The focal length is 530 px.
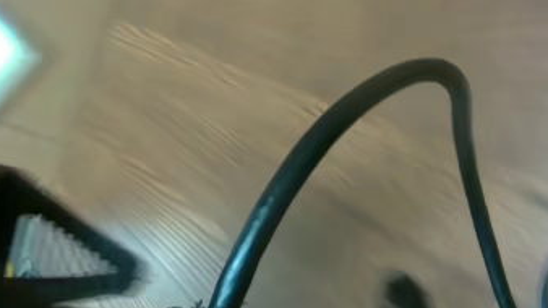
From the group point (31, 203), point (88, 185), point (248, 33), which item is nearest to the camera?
point (31, 203)

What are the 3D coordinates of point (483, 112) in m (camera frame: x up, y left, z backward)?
(0.029, -0.146, -0.384)

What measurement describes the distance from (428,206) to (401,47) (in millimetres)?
134

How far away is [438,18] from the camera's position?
0.424 metres

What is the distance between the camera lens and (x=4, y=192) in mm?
220

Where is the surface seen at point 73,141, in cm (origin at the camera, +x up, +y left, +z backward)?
(2.0, 32.9, -83.3)

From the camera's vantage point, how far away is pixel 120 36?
31.43 inches

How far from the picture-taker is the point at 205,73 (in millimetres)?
622

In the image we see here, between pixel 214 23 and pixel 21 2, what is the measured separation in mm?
342

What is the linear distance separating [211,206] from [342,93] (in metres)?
0.191

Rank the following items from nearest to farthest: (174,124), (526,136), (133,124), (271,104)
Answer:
1. (526,136)
2. (271,104)
3. (174,124)
4. (133,124)

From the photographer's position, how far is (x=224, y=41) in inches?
24.03

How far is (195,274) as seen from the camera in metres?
0.555

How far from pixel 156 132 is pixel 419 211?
37.8cm

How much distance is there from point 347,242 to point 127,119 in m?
0.411

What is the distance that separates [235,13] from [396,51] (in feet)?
0.759

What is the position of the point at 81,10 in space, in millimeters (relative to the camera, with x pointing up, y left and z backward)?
(233, 312, -821)

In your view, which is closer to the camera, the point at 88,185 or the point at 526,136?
the point at 526,136

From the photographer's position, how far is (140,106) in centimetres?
70.9

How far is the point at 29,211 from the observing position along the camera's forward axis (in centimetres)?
22.3

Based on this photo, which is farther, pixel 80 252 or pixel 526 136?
pixel 526 136

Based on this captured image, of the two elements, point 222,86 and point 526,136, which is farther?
point 222,86

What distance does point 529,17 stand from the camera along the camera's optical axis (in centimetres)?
37.7
